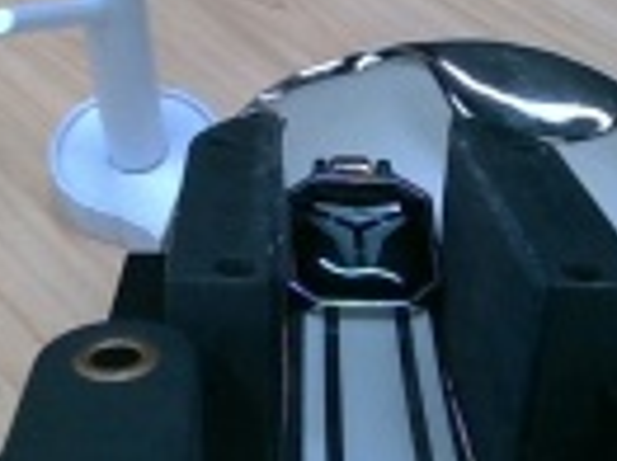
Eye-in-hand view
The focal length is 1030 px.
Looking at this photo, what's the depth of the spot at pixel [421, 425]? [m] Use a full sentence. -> From the viewpoint of this photo, the spot at pixel [421, 425] is 0.090 m away.
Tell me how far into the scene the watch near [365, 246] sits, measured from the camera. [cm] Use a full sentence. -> The camera is separated from the watch near [365, 246] by 11.5 cm.
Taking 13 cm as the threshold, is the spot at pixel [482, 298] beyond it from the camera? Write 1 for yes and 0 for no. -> 0
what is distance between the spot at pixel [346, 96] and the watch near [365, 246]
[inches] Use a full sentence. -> The direct distance between the spot at pixel [346, 96] and the watch near [365, 246] works out to 5.0 in.
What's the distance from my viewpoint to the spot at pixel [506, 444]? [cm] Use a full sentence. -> The spot at pixel [506, 444] lies at roughly 8.3 cm from the camera.
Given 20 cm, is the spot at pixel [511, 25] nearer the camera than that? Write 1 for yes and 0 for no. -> 0
